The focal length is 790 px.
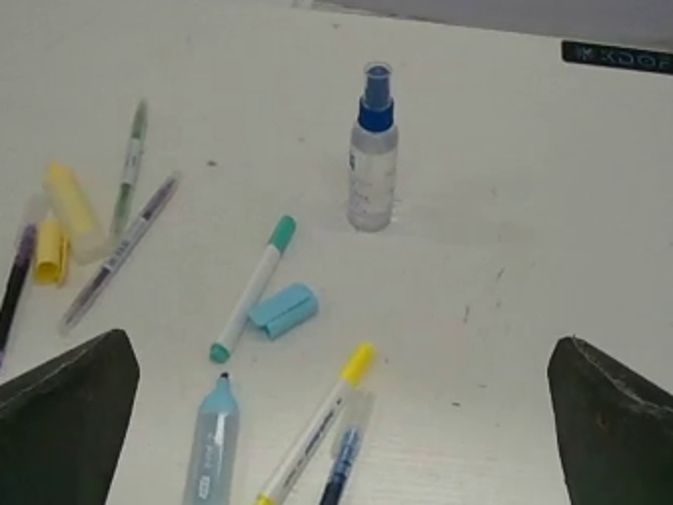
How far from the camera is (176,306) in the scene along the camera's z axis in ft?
1.708

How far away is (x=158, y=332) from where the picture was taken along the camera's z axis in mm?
508

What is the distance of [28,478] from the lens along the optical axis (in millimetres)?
105

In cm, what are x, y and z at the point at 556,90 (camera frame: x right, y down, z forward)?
(19.0, -13.9, 66.7)

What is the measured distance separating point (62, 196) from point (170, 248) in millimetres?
89

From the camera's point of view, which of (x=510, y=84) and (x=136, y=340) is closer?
(x=136, y=340)

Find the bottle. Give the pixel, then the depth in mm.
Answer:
(374, 152), 506 mm

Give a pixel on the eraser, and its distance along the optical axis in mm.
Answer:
(280, 308), 501 mm

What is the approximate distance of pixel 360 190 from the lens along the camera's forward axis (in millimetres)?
535

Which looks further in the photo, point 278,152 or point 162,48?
point 162,48

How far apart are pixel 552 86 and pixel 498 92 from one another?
0.050m

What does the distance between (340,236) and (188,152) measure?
0.474ft

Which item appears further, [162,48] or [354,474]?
[162,48]

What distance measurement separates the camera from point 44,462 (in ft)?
0.361

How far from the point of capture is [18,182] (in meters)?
0.593

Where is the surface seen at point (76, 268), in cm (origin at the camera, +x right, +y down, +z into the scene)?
(-17.6, 1.1, 54.0)

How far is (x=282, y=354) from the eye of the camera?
49.6 cm

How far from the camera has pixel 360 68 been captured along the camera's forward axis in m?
0.684

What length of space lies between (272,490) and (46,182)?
29.6 cm
